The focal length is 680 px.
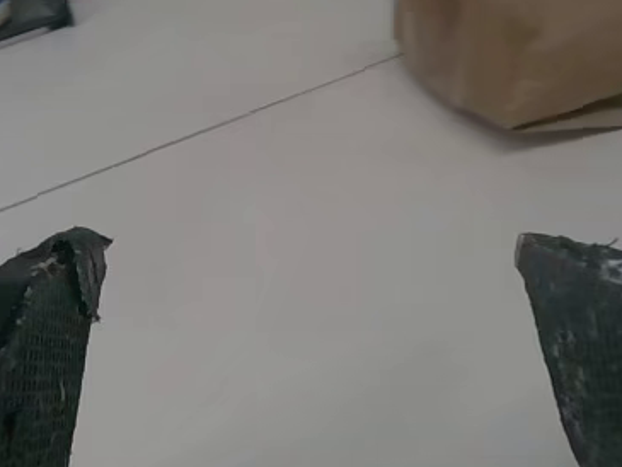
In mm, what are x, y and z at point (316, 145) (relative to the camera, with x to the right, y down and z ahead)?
(2, -39, 295)

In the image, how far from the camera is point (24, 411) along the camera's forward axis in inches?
2.78

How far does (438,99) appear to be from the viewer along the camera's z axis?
31.1 cm

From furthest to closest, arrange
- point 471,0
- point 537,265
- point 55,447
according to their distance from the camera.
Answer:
point 471,0, point 537,265, point 55,447

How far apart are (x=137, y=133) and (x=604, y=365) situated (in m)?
0.277

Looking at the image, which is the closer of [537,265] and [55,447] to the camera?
[55,447]

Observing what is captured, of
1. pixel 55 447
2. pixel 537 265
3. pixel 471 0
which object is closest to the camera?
pixel 55 447

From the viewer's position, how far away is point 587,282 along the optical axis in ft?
0.284

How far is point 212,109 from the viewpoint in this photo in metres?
0.332

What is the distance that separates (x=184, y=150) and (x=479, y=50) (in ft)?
0.441

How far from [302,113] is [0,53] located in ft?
0.821

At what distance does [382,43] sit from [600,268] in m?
0.299

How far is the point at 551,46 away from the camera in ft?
0.827

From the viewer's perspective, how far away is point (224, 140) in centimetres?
30.9

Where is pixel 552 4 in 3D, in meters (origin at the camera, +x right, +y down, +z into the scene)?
(0.088, -0.084, 0.250)

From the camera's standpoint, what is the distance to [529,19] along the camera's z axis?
9.83 inches

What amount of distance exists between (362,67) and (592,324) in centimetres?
27.8

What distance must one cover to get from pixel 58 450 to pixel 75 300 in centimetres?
2.0

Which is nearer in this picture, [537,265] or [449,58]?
[537,265]

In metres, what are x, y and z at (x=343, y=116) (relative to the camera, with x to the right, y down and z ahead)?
(0.014, -0.054, 0.311)

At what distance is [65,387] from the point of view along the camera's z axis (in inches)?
3.37

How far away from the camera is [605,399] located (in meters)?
0.083
